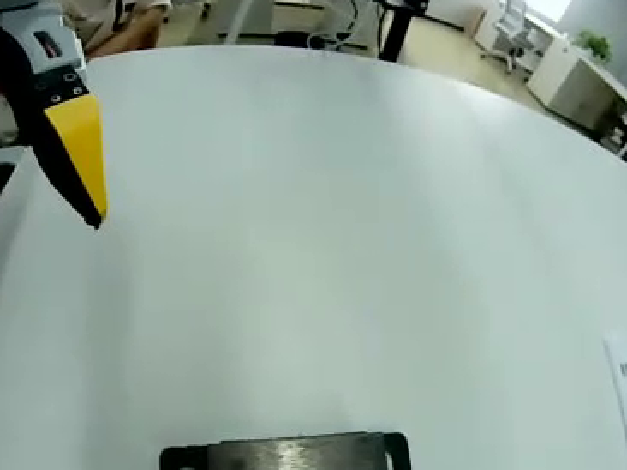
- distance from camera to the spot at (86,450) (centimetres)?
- Roughly 14 centimetres.
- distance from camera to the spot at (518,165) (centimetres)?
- Roughly 40 centimetres.
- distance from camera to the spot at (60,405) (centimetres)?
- Roughly 15 centimetres.
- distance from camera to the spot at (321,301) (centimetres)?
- Roughly 23 centimetres.
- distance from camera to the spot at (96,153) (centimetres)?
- Roughly 10 centimetres.
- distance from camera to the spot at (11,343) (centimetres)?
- Roughly 17 centimetres.
